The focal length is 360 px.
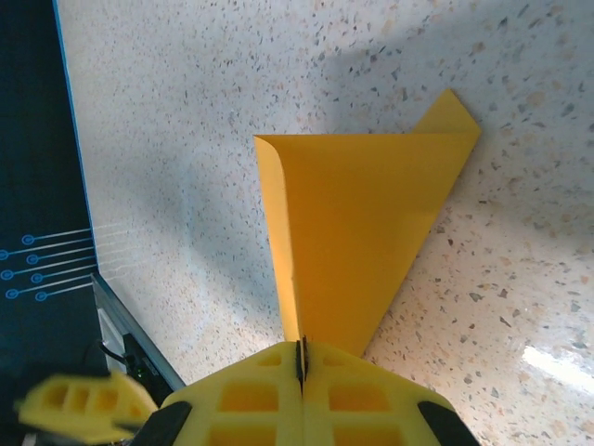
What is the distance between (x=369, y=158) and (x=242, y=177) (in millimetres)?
134

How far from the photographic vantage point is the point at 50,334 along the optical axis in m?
0.683

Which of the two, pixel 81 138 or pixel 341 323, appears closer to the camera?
pixel 341 323

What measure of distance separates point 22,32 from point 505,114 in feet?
2.317

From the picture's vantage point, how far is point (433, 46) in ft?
0.405

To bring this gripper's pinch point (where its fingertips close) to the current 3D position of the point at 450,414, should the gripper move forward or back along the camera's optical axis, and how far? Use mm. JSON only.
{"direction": "back", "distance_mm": 35}

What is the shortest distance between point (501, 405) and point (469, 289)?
4.4cm

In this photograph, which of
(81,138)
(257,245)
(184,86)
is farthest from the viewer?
(81,138)

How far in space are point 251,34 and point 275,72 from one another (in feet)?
0.095

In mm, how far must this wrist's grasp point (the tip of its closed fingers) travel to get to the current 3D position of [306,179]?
50

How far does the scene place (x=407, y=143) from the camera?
0.364ft

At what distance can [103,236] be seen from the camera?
1.853ft

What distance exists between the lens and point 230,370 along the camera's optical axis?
0.074 meters

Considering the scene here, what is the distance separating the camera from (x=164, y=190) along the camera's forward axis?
333mm

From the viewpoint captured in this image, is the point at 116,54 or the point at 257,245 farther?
the point at 116,54

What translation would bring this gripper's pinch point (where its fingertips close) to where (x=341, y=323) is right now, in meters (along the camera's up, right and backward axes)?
(-0.001, 0.014, -0.042)

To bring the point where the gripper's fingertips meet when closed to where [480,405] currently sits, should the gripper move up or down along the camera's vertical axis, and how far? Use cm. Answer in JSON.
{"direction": "down", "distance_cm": 3.3}

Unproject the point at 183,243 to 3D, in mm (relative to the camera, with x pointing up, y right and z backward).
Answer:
(-15, -102, -322)

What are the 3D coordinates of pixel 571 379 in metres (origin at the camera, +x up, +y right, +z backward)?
(-0.047, 0.085, -0.111)

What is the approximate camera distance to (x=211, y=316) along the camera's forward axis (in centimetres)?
30.9

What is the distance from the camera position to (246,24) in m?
0.198

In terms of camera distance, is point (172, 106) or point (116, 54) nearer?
point (172, 106)

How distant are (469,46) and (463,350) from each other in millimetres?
107

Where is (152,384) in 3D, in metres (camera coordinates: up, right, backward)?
(-0.204, -0.189, -0.468)

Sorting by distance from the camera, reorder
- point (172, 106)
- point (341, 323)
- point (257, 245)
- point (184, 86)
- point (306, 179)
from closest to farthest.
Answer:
point (306, 179), point (341, 323), point (257, 245), point (184, 86), point (172, 106)

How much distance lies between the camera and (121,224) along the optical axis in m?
0.471

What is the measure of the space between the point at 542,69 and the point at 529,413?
0.364ft
